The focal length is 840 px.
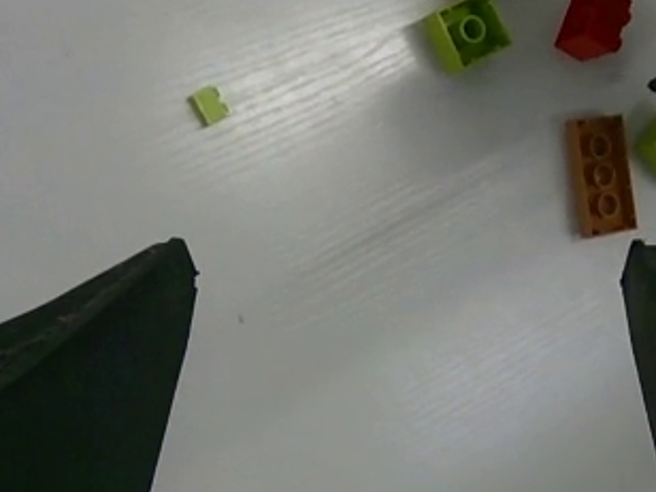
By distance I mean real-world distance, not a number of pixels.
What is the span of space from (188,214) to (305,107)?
0.073 m

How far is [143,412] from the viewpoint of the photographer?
0.135 metres

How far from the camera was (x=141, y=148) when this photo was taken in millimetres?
379

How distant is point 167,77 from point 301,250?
3.92 inches

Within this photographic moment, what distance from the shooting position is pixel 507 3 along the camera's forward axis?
0.425 meters

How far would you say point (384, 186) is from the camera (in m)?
0.410

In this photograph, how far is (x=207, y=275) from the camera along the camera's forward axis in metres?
0.390

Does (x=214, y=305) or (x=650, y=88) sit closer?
(x=214, y=305)

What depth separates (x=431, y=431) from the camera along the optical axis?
423mm

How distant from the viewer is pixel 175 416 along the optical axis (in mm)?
389

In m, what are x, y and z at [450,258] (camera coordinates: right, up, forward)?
(0.062, -0.006, 0.422)

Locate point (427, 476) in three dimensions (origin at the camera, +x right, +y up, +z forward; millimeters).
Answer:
(50, -113, 423)

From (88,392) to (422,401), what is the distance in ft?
1.054

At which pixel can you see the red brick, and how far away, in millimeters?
(597,24), 407 millimeters

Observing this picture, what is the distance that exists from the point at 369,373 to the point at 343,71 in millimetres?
147

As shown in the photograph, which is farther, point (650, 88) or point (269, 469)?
point (650, 88)

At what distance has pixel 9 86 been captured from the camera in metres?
0.364

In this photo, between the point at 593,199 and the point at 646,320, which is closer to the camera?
the point at 646,320
